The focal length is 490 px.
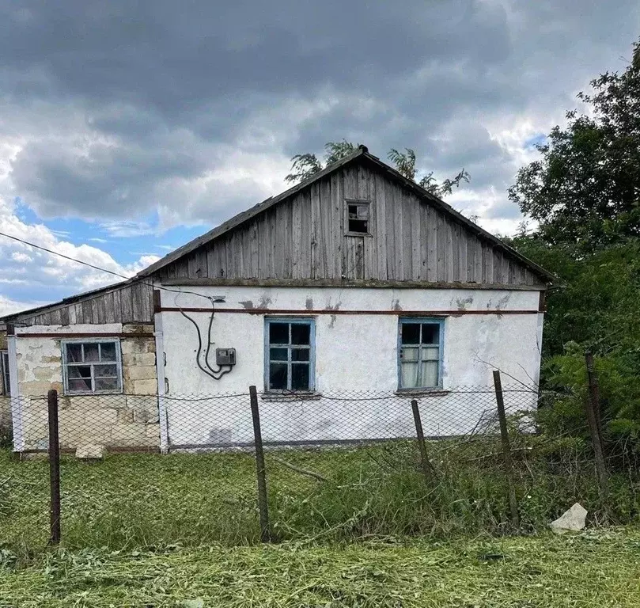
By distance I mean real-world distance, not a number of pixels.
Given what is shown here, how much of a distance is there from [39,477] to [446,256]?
7890mm

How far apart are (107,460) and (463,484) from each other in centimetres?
609

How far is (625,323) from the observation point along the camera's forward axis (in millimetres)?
8617

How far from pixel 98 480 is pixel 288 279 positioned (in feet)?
14.4

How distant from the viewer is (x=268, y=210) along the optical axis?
29.1 feet

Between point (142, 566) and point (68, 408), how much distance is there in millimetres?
5744

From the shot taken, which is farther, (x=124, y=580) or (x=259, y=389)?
(x=259, y=389)

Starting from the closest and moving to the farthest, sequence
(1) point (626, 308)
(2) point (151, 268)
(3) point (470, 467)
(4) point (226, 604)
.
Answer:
(4) point (226, 604) → (3) point (470, 467) → (2) point (151, 268) → (1) point (626, 308)

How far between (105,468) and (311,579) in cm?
535

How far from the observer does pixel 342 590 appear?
355cm

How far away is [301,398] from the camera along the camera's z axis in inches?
354

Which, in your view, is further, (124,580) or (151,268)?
(151,268)

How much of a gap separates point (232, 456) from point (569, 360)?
5556 millimetres

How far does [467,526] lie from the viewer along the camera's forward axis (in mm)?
4703

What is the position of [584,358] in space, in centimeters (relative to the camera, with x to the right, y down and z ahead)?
(310, 64, 576)

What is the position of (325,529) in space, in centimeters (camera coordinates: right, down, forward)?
(5, 210, 457)

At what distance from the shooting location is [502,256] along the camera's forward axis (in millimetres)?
9836

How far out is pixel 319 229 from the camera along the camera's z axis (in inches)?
359

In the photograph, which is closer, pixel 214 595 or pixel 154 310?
pixel 214 595

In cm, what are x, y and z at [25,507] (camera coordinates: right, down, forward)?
(-351, 243, 585)

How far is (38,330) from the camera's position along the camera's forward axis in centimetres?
859

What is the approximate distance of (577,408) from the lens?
18.8ft

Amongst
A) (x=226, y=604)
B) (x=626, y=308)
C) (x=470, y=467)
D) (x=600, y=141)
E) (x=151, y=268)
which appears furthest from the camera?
(x=600, y=141)
